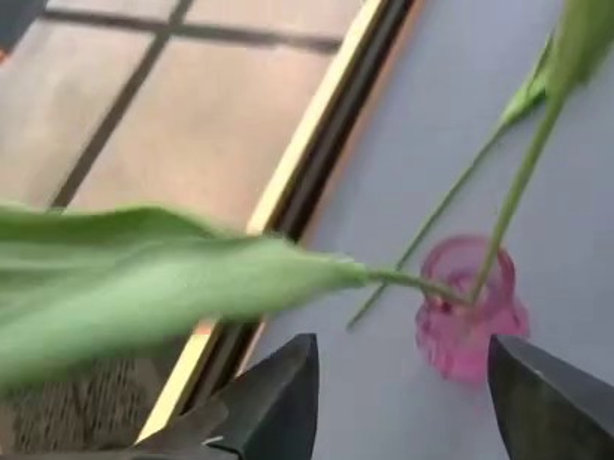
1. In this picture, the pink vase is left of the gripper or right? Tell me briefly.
The pink vase lies to the gripper's right.
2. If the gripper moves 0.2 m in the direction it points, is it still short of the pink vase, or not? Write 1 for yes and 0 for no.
0
